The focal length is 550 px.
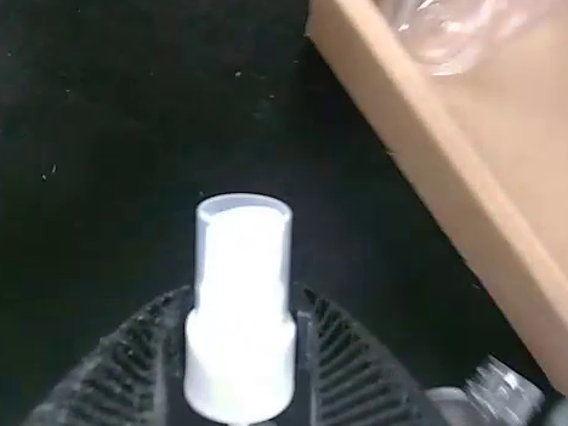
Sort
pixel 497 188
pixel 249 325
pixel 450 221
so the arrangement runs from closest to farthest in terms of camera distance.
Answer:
pixel 249 325 → pixel 497 188 → pixel 450 221

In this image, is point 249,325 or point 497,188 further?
point 497,188

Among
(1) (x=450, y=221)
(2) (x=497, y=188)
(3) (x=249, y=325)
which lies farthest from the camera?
(1) (x=450, y=221)

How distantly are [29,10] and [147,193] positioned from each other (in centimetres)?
7.6

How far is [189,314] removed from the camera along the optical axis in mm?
119

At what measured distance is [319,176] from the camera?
0.20 m

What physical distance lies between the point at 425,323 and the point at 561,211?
0.205ft

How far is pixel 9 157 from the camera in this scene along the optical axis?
19.3cm

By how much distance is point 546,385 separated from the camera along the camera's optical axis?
7.76 inches

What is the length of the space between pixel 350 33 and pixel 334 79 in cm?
4.5

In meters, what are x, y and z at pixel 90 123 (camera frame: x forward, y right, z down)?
(0.194, -0.068, -0.032)

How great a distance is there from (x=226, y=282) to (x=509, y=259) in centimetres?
8.4

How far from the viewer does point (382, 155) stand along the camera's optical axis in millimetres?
197

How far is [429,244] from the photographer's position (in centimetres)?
19.6

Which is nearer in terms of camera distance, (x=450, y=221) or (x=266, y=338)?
(x=266, y=338)

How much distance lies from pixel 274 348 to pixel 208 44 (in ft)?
0.40

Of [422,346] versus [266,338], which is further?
[422,346]

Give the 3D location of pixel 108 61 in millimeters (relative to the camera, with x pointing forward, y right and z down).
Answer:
(195, -62, -53)

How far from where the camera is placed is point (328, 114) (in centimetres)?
19.7

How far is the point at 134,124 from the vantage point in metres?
0.19

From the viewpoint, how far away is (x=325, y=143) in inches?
7.73

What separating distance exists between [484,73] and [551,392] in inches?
4.56

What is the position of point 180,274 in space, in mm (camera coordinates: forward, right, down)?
(193, -37, 22)
